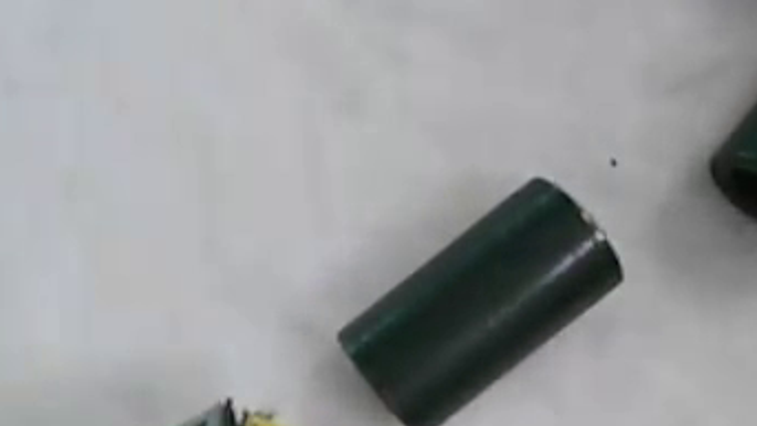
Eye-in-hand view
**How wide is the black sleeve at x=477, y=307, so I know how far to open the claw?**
around 1.9 cm

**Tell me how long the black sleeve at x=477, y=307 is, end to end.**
around 3.8 cm

